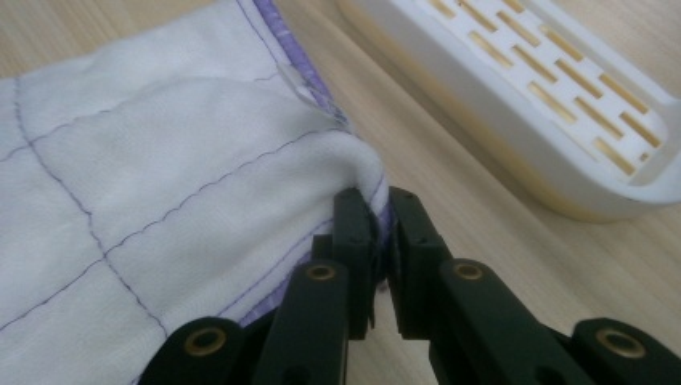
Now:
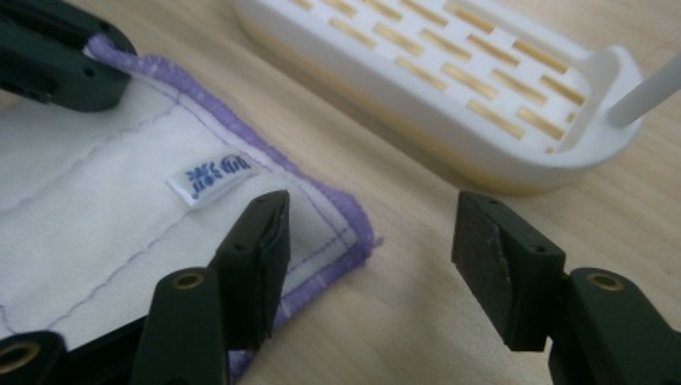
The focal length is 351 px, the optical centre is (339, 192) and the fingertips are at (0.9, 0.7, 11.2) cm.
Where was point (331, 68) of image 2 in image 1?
[424, 61]
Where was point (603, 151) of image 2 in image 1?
[676, 194]
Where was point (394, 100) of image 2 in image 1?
[481, 104]
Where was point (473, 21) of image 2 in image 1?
[563, 47]
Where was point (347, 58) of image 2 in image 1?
[445, 55]
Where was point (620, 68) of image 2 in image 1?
out of view
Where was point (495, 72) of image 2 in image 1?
[577, 100]
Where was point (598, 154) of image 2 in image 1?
[672, 196]
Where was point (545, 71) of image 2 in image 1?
[626, 108]
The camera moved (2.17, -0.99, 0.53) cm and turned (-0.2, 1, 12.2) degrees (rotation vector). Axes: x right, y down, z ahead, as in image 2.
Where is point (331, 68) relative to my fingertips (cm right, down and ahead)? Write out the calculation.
Match in image 1: (424, 61)
Lens distortion: small
Without the rotation = (424, 61) rotated by (0.2, -1, -12.2) degrees = (388, 46)
Parallax in x = 388 − 331 = 57 px
Pixels from centre = 388 − 339 = 49 px
Depth = (focal length × move right − pixels from centre × move ahead) / parallax = (351 × 2.17 − 49 × 0.53) / 57 = (761.67 − 25.97) / 57 = 735.7 / 57 = 12.9 cm
Right of the camera = (x − centre x) × depth / focal length = (331 − 339) × 12.9 / 351 = -0.3 cm
Down from the camera = (y − centre y) × depth / focal length = (68 − 192) × 12.9 / 351 = -4.6 cm
Offset = (right, down, depth) − fingertips = (-0.3, -4.6, 12.9) − (0.9, 0.7, 11.2) = (-1.2, -5.3, 1.7) cm
Would the fingertips close on that exact spot? no
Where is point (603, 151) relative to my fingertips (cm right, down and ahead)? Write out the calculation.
Match in image 1: (676, 194)
Lens distortion: small
Without the rotation = (676, 194) rotated by (0.2, -1, -12.2) degrees = (657, 123)
Parallax in x = 657 − 603 = 54 px
Pixels from centre = 657 − 339 = 318 px
Depth = (focal length × move right − pixels from centre × move ahead) / parallax = (351 × 2.17 − 318 × 0.53) / 54 = (761.67 − 168.54) / 54 = 593.13 / 54 = 11.0 cm
Right of the camera = (x − centre x) × depth / focal length = (603 − 339) × 11.0 / 351 = 8.3 cm
Down from the camera = (y − centre y) × depth / focal length = (151 − 192) × 11.0 / 351 = -1.3 cm
Offset = (right, down, depth) − fingertips = (8.3, -1.3, 11.0) − (0.9, 0.7, 11.2) = (7.4, -2.0, -0.2) cm
Would the fingertips close on that exact spot? no
